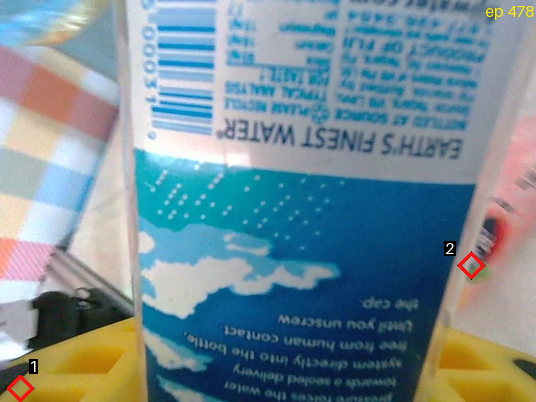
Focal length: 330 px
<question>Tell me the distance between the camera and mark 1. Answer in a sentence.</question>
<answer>The camera is 2.2 inches from mark 1.</answer>
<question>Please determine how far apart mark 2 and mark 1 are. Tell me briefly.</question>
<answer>roughly 10.8 inches</answer>
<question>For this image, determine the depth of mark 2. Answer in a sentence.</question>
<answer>That's 9.6 inches.</answer>
